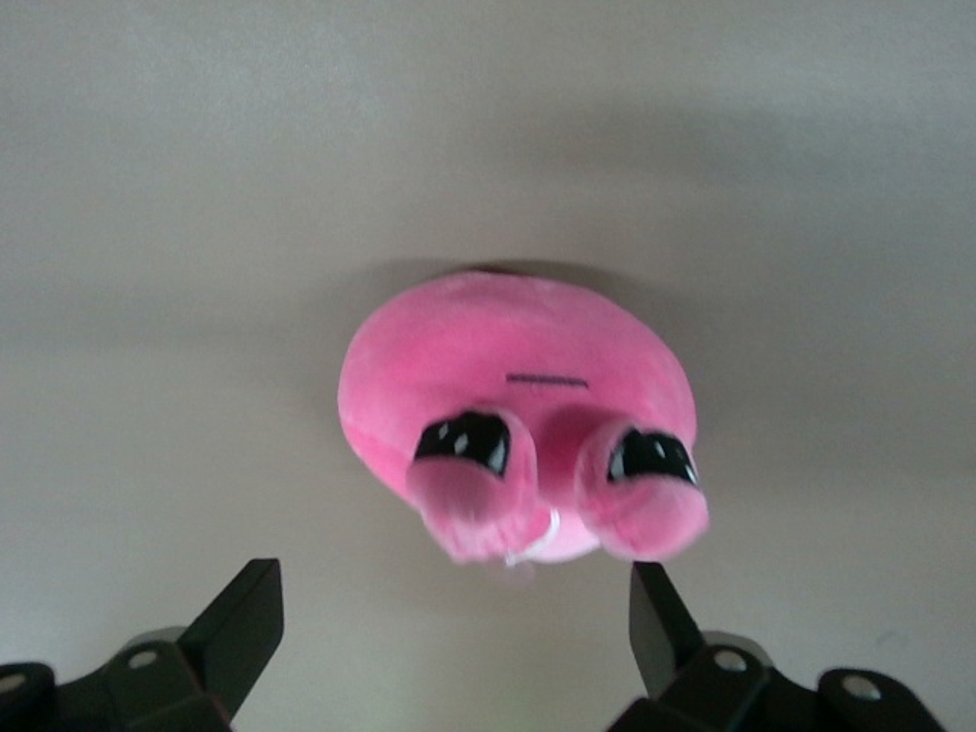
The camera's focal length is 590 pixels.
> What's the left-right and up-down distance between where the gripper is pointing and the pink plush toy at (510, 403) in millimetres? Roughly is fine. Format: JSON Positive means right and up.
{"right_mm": 17, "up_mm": 42}
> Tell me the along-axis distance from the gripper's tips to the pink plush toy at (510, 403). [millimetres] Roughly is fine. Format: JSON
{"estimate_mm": 87}
